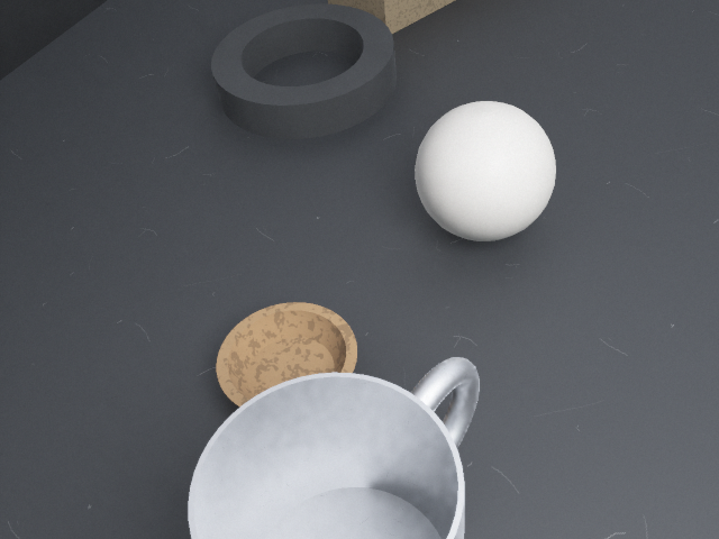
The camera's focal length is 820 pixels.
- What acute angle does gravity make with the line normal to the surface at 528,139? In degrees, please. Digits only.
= 38
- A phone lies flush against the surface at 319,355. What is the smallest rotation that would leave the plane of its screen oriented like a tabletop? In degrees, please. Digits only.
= 0
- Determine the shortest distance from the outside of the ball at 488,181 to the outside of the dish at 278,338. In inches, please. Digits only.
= 2.6
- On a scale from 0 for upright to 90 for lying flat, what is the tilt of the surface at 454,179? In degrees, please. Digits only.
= 29
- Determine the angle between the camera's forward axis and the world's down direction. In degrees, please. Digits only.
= 44
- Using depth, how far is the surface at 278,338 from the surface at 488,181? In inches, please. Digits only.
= 4.6
